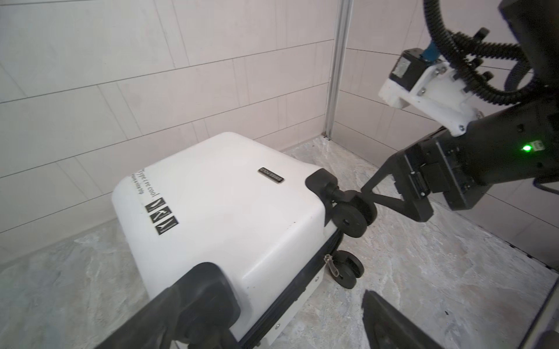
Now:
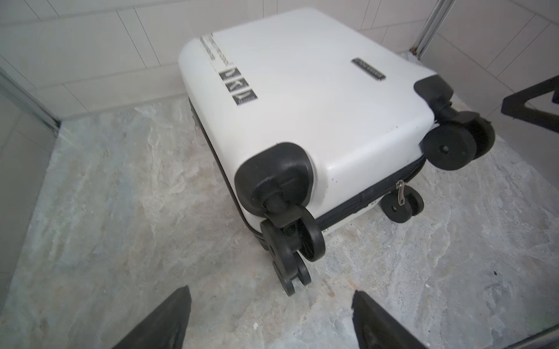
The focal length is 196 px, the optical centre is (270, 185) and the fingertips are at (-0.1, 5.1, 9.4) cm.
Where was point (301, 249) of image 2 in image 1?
out of view
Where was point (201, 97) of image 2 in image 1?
[128, 231]
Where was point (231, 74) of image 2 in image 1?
[156, 204]
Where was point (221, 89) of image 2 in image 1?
[145, 221]
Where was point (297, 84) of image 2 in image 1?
[214, 201]
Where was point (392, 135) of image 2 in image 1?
[291, 230]
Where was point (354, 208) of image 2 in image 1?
[292, 297]
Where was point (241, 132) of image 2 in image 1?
[162, 262]
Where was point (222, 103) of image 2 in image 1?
[146, 235]
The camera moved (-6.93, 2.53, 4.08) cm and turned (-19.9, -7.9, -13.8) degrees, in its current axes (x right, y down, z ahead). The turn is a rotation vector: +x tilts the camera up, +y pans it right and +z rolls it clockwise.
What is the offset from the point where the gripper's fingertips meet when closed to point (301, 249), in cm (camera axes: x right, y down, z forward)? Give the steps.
Same point in image 1: out of view, so can't triangulate
Depth by eye ≈ 21.0 cm
Right of the camera ≈ 3.3 cm
Down from the camera ≈ 6.4 cm
From the fingertips = (right, down, depth) - fingertips = (3.3, 6.4, 21.0) - (-0.1, 5.1, 9.4) = (3.4, 1.3, 11.6) cm
If I closed now, would that point be between the fingertips? no
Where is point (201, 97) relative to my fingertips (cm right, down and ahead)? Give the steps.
Same point in image 1: (128, 231)
Lens distortion: small
Without the rotation = (128, 231) rotated by (19.9, 7.9, 13.8) degrees = (166, 132)
Shift in x = 166 - 201 = -35 px
Pixels from centre = 166 - 270 = -104 px
Depth = (focal length · move right - pixels from centre · move ahead) / shift = (196 · (-6.93) - (-104) · 4.08) / (-35) = (-1358.28 - (-424.32)) / (-35) = -933.96 / (-35) = 26.7 cm
Right of the camera ≈ -9.4 cm
Down from the camera ≈ -11.2 cm
From the fingertips = (right, down, depth) - fingertips = (-9.4, -11.2, 26.7) - (-0.1, 5.1, 9.4) = (-9.3, -16.3, 17.3) cm
If I closed now, would that point be between the fingertips? no
